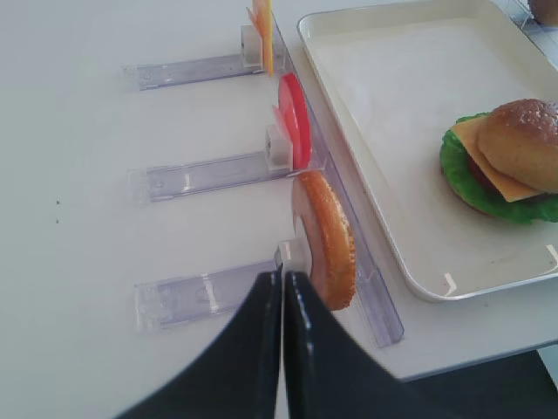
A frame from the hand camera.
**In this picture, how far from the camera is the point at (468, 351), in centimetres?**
The point at (468, 351) sits about 29 centimetres away.

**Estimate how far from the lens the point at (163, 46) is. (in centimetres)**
It's 48 centimetres away.

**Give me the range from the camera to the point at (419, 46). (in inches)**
I'd say 18 inches.

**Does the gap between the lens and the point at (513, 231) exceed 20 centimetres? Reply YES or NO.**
YES

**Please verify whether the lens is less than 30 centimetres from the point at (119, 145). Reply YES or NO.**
NO

